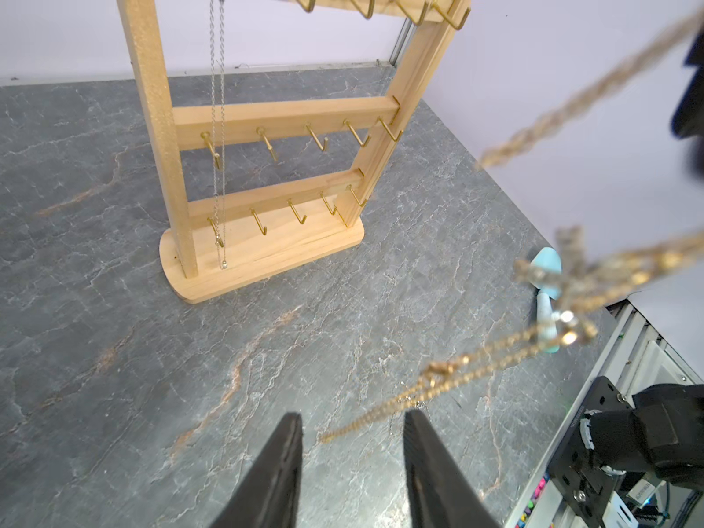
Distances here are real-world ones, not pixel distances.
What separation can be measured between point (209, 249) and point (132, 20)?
0.234 metres

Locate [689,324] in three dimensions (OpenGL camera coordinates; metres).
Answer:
(0.605, -0.101, -0.540)

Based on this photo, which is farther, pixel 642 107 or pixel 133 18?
pixel 642 107

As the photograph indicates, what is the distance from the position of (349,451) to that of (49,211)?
0.392 m

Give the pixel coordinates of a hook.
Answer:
(269, 146)

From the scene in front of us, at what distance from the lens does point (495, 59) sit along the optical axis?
61.3cm

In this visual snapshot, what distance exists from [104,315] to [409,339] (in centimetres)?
33.3

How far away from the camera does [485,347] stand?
418 mm

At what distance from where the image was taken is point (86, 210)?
32.3cm

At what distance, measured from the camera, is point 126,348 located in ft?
0.909

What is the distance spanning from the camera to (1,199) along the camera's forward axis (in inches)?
11.77

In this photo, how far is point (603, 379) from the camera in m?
0.455

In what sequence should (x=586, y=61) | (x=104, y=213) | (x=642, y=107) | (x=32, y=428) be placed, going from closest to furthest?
(x=32, y=428)
(x=104, y=213)
(x=642, y=107)
(x=586, y=61)

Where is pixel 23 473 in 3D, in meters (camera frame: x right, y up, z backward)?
(-0.246, -0.147, -0.220)

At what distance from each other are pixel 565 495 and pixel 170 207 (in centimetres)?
50.7

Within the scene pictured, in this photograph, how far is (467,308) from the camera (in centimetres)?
44.2

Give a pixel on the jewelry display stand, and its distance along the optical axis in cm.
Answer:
[278,116], 22.9 cm

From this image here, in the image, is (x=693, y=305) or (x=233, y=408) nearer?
(x=233, y=408)

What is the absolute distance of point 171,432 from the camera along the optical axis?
0.260 metres
